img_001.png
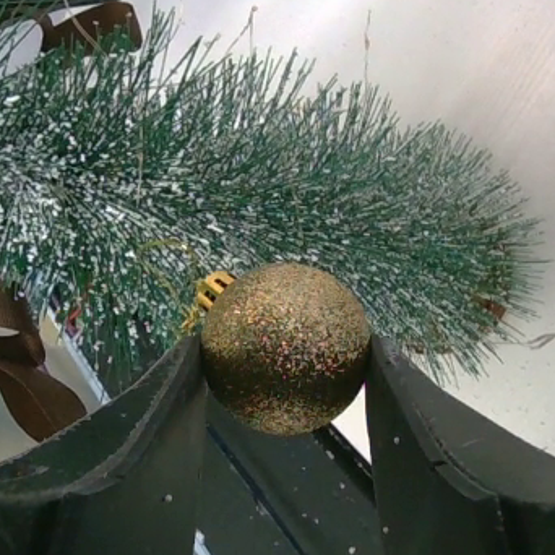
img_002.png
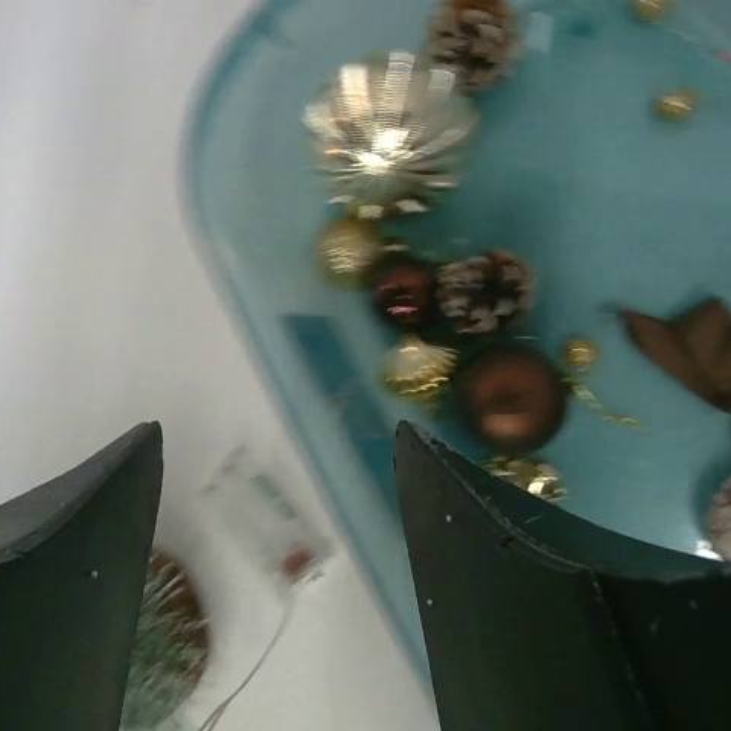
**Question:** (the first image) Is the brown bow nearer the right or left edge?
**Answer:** left

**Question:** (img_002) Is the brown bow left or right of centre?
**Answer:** right

